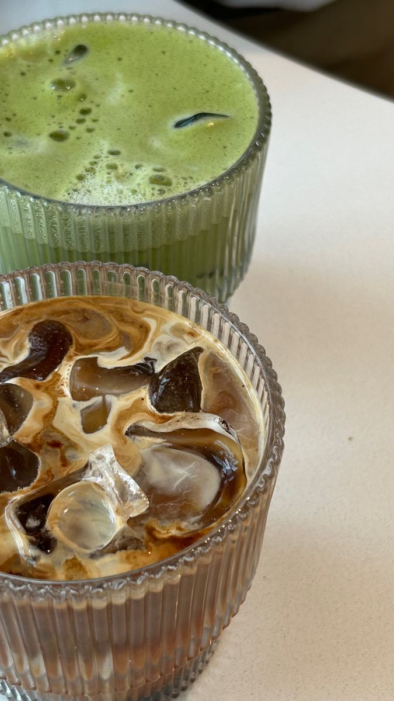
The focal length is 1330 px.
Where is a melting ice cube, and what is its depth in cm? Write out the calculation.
Pixel: (77, 508)
Edges: (14, 535), (136, 483)
Apparent span = √((136 - 14)² + (535 - 483)²) = 133 px
Physical span ≈ 2.9 cm
Depth = focal length × physical span / apparent span = 1330 × 2.9 / 133 = 29.0 cm
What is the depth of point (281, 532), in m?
0.380
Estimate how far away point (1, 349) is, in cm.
33.1
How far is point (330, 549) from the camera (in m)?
0.376
